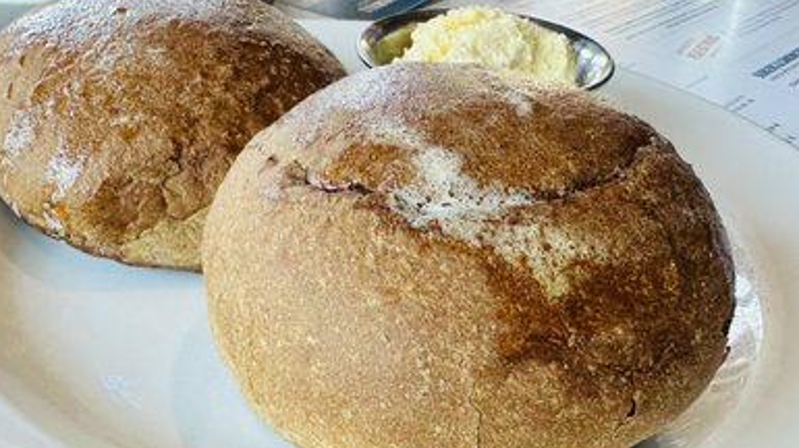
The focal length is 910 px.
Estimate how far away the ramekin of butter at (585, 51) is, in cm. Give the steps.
Edge pixels: (361, 32), (613, 59)
Actual span ~ 6.8 cm
Span in pixels = sqrt((613 - 361)**2 + (59 - 32)**2) = 253 px
Distance from the camera = focal length * actual span / span in pixels = 910 * 6.8 / 253 = 24.5 cm
